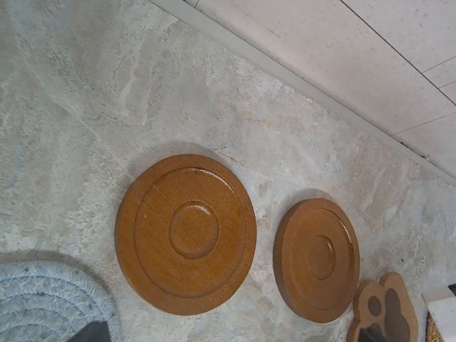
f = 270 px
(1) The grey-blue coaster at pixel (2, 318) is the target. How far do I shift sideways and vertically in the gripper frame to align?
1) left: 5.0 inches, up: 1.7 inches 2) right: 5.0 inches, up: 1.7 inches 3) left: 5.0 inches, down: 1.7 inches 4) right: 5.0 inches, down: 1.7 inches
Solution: 3)
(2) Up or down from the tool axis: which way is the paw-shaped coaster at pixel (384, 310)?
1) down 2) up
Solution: 1)
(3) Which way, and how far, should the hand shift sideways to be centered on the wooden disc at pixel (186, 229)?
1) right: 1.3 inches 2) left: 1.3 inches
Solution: 2)
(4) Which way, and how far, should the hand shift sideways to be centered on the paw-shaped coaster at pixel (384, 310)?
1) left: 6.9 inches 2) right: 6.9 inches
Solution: 2)
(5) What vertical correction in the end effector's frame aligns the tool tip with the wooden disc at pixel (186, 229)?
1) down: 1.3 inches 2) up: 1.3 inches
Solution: 1)
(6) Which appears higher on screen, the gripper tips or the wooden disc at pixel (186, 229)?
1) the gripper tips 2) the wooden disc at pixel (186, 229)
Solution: 2)
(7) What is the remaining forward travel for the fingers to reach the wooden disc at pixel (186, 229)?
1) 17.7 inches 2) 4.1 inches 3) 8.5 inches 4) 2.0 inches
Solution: 2)
